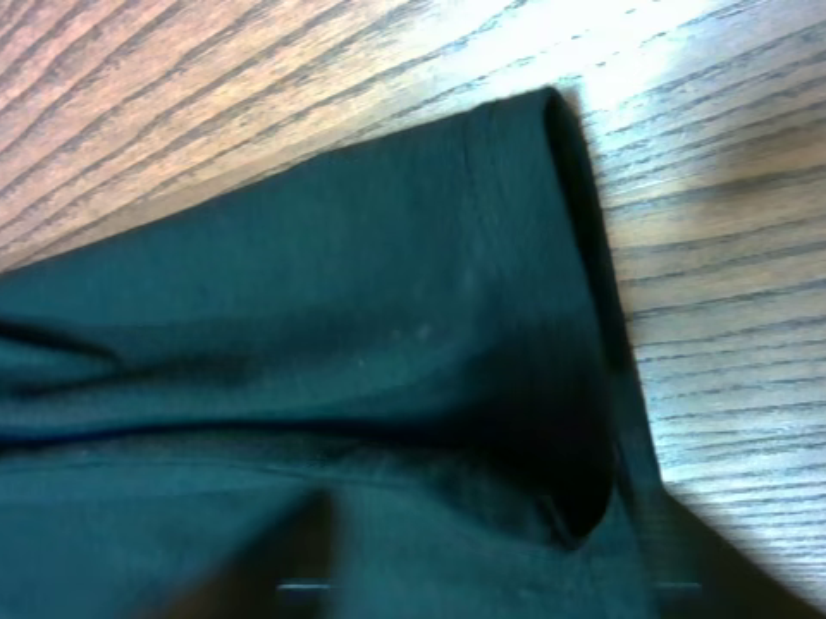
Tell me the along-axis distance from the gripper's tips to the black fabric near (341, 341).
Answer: 2.9 in
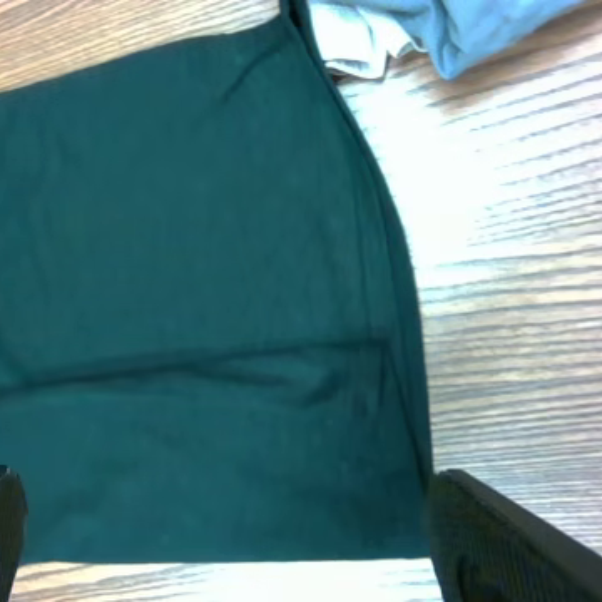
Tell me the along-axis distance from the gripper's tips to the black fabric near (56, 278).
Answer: 10.5 in
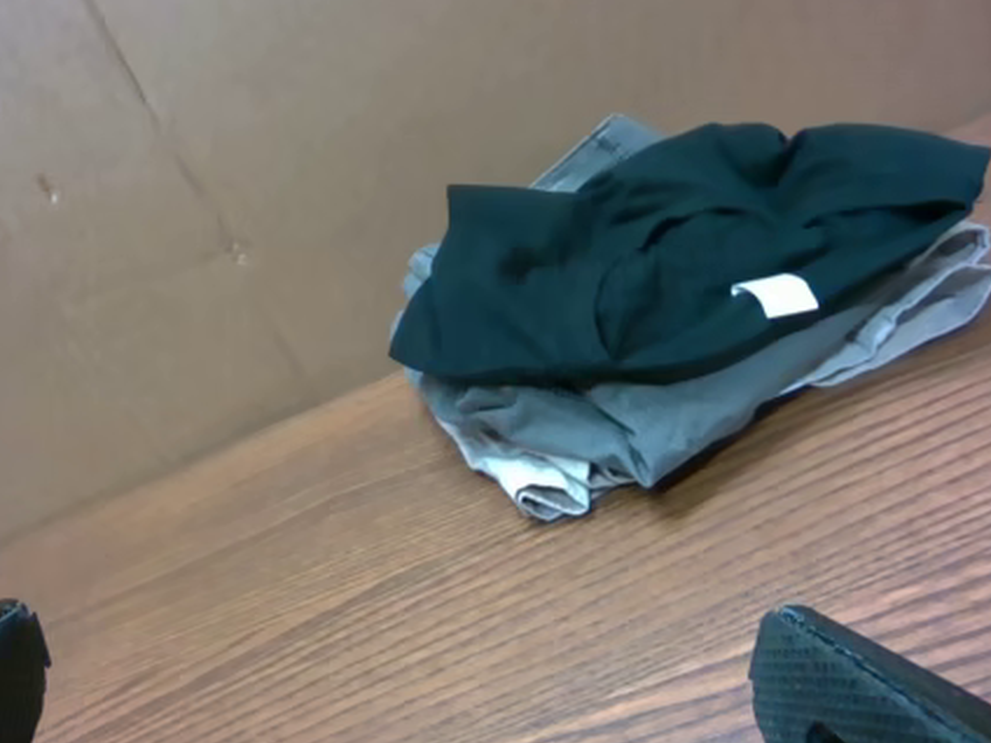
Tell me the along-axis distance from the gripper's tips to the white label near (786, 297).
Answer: 10.6 in
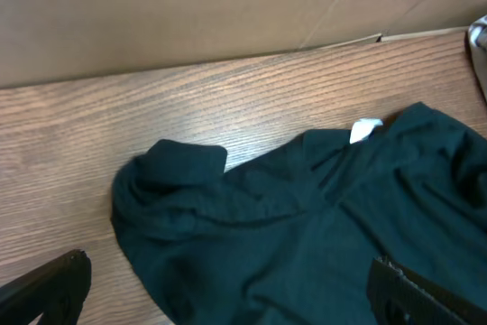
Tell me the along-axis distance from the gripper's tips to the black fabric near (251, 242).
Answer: 6.5 in
